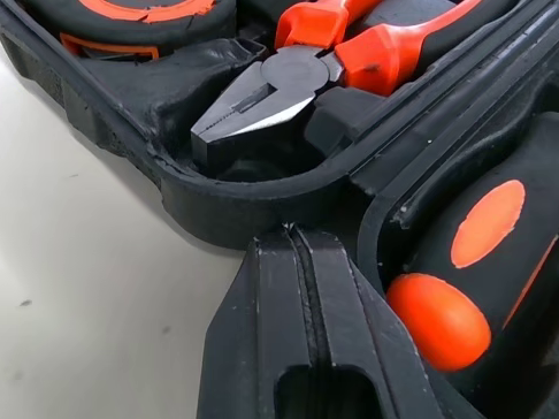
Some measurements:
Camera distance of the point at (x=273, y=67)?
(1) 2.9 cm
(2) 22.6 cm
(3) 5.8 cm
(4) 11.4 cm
4
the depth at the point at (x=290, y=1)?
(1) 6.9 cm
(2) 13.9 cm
2
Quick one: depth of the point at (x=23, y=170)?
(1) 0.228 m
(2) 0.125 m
2
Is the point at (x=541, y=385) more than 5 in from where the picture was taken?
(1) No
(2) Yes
1
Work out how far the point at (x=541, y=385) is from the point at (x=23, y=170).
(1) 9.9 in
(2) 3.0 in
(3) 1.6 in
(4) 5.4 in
4
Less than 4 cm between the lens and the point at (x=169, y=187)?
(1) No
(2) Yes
1
